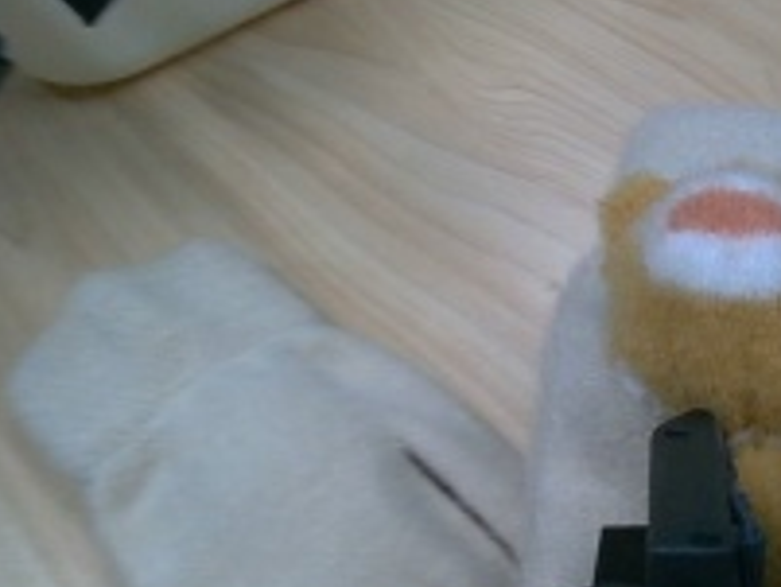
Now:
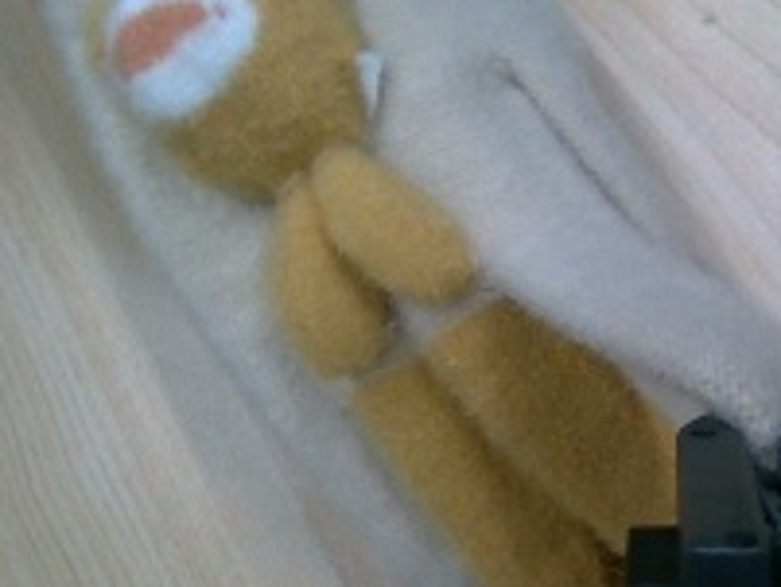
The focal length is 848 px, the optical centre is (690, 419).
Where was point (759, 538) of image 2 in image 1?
on the gripper
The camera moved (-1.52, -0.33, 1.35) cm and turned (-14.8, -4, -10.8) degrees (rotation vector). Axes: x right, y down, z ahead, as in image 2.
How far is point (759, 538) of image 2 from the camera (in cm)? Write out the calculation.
In image 1: it moves with the camera, so can't triangulate
Estimated depth ≈ 7.9 cm
